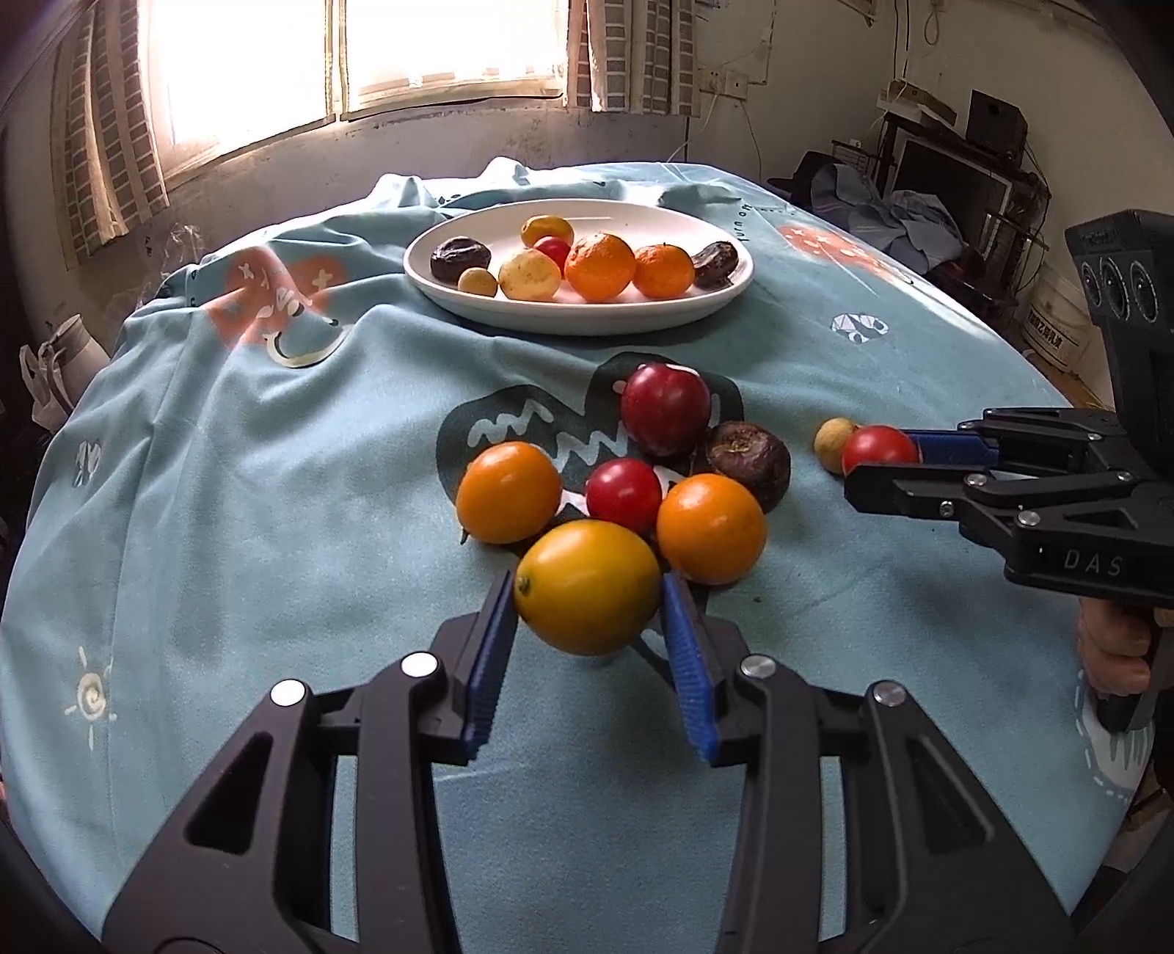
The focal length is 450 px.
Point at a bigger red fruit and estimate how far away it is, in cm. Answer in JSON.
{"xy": [666, 398], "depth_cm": 18.0}
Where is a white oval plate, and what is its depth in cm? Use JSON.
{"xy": [495, 227], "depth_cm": 36.0}
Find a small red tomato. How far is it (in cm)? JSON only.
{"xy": [878, 442], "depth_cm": 13.7}
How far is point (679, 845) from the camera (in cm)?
9.3
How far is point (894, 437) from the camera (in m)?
0.137
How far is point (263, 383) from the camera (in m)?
0.206
